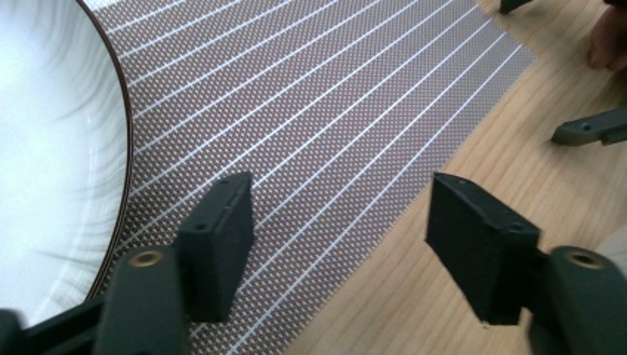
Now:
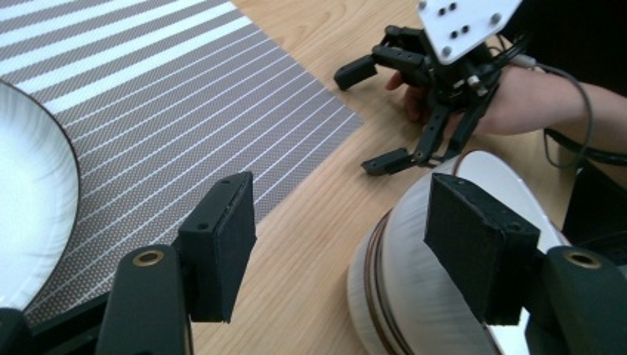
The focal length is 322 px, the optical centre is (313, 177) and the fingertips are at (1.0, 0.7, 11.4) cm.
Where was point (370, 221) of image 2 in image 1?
[560, 213]
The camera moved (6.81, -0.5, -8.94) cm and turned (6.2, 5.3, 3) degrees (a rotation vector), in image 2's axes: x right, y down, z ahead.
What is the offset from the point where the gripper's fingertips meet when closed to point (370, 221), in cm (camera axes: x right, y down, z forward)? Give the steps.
In image 1: (560, 213)
Lens distortion: small
Without the rotation = (560, 213) rotated by (-6.2, -5.3, -3) degrees = (521, 234)
Parallax in x = 521 - 370 = 151 px
Pixels from centre = 521 - 313 = 208 px
Depth = (focal length * move right - pixels from centre * move ahead) / parallax = (322 * 6.81 - 208 * (-8.94)) / 151 = (2192.82 - (-1859.52)) / 151 = 4052.34 / 151 = 26.8 cm
Right of the camera = (x - centre x) * depth / focal length = (370 - 313) * 26.8 / 322 = 4.7 cm
Down from the camera = (y - centre y) * depth / focal length = (221 - 177) * 26.8 / 322 = 3.7 cm
From the fingertips = (right, down, depth) - fingertips = (4.7, 3.7, 26.8) - (1.0, 0.7, 11.4) = (3.7, 3.0, 15.4) cm
If I closed now, would that point be between the fingertips? no
